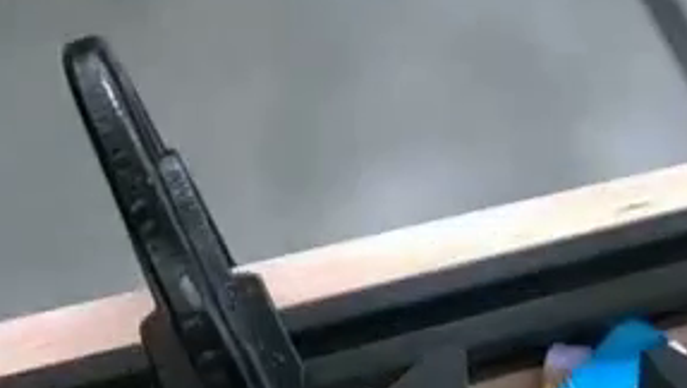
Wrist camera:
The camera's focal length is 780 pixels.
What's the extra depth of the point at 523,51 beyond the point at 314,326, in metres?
1.25
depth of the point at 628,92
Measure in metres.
1.33
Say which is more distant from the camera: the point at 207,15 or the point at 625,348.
point at 207,15
